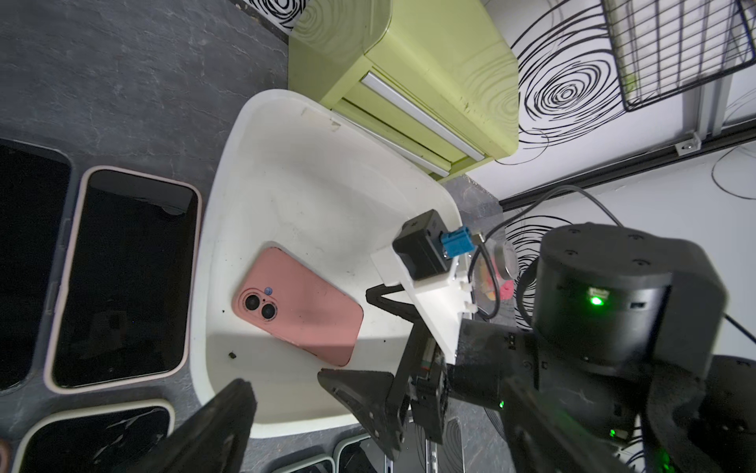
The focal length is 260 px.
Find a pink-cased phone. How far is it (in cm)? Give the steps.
Pixel: (284, 299)
Edges: (246, 275), (356, 336)
Size in pixels = √((356 − 246)² + (336 − 275)²) = 126 px
Actual size ≈ 14.7 cm
Distance = focal length × actual size / size in pixels = 260 × 14.7 / 126 = 30.3 cm
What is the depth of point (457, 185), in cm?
62.6
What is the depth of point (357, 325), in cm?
33.5
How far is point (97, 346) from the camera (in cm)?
18.4
